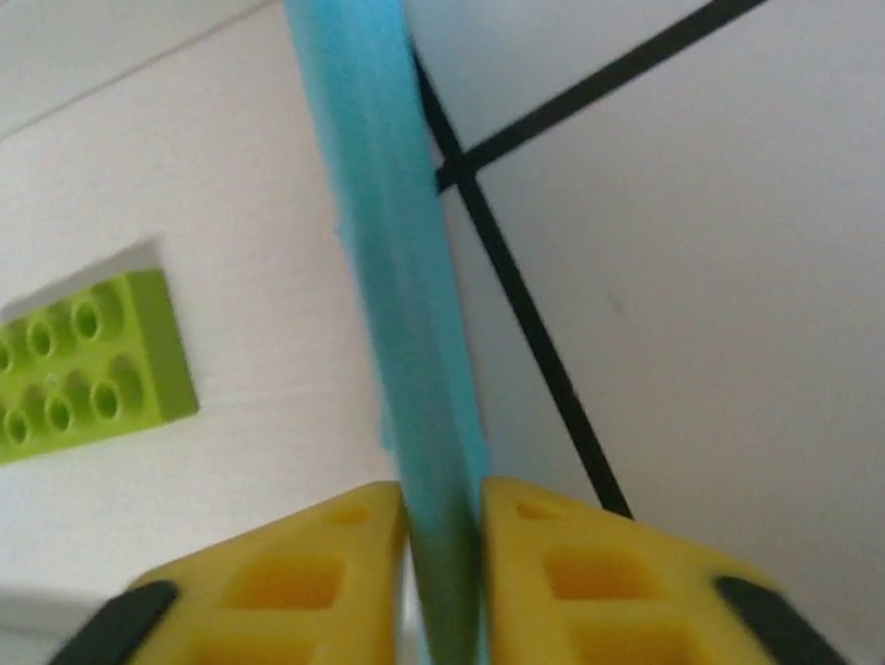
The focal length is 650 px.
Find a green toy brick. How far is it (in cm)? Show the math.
Position in the image: (89, 369)
Endpoints: (52, 305), (88, 442)
Apparent size = √((88 - 52)² + (442 - 305)²) = 142 px
Actual size ≈ 3.1 cm
Distance from the camera = focal length × actual size / apparent size = 650 × 3.1 / 142 = 14.2 cm
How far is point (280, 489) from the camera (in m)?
0.129
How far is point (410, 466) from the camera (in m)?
0.082
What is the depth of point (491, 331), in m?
0.105
